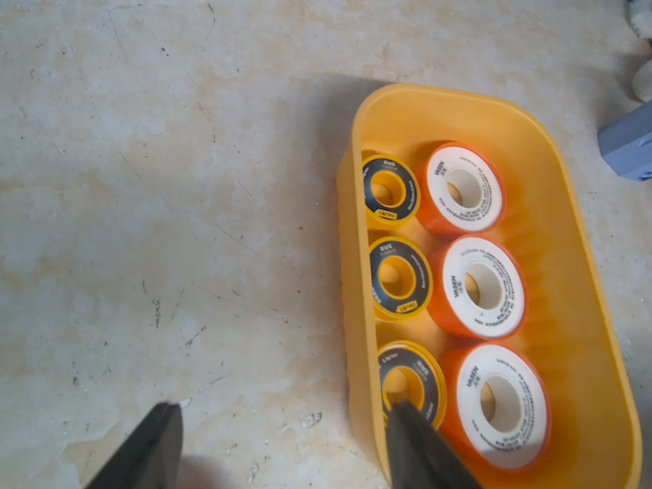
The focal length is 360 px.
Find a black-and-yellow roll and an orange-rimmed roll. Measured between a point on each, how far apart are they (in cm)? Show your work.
Black-and-yellow roll: pixel (391, 185), depth ~ 28.0 cm
Orange-rimmed roll: pixel (459, 180), depth ~ 28.1 cm
Gap in the image plane ~ 5.4 cm
Depth gap = 28.1 - 28.0 = 0.1 cm
Total distance = sqrt(gap in the image plane**2 + depth gap**2) = sqrt(5.4**2 + 0.1**2) = 5.4 cm
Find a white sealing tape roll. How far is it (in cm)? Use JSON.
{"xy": [506, 429], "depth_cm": 22.9}
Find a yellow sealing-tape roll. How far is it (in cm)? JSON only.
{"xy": [409, 368], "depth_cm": 23.4}
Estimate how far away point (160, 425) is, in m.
0.082
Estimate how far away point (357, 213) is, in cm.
21.4
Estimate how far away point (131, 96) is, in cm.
27.6
